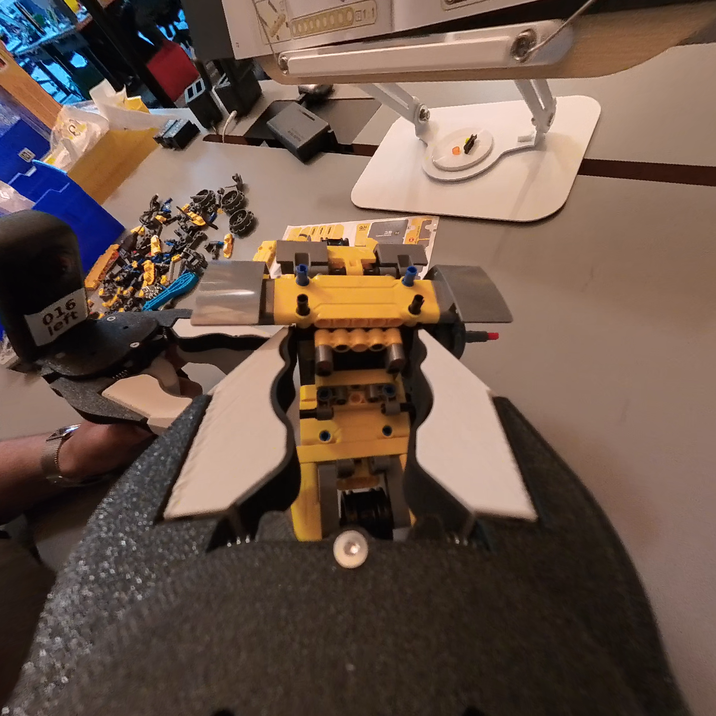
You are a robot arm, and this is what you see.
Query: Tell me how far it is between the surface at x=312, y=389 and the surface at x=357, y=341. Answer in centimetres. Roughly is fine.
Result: Looks like 4 cm.
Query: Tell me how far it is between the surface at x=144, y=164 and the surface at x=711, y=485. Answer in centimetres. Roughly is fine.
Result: Looks like 95 cm.
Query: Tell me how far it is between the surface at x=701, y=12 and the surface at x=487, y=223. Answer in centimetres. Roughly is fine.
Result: Looks like 16 cm.
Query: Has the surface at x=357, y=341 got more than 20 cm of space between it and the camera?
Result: No.
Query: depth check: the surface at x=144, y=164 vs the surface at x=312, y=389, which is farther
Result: The surface at x=144, y=164 is farther.
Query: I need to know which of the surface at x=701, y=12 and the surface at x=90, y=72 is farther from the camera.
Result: That would be the surface at x=90, y=72.
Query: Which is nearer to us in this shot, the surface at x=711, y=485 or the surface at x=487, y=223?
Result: That would be the surface at x=711, y=485.
